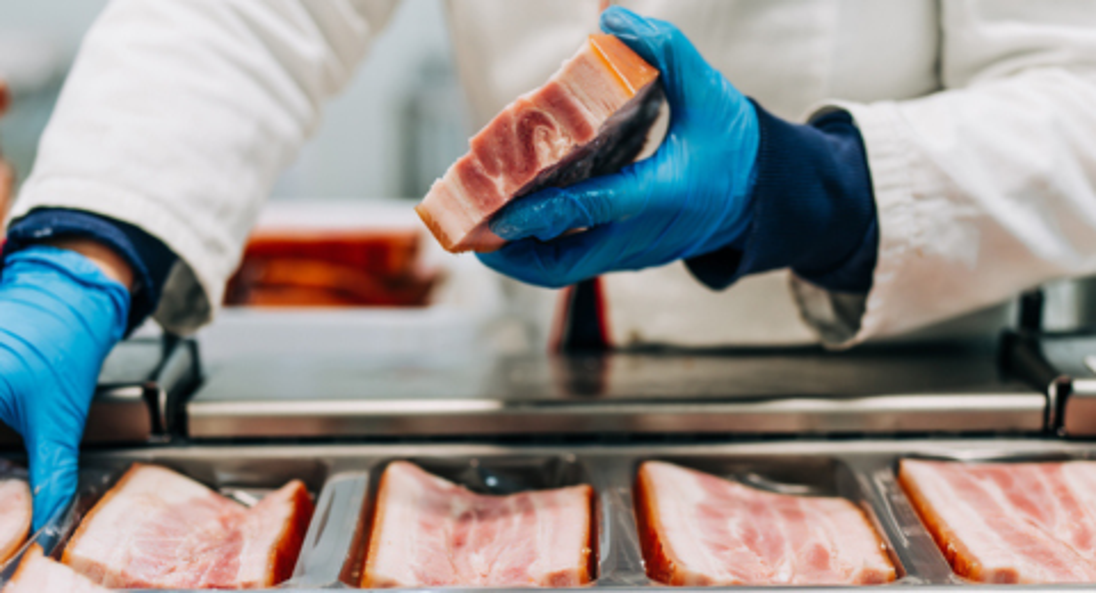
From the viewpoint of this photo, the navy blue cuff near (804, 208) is 0.699 m away.
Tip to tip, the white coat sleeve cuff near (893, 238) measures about 0.142 m.
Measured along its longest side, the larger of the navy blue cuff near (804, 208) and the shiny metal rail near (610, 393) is the shiny metal rail.
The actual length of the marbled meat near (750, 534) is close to 0.136 m.
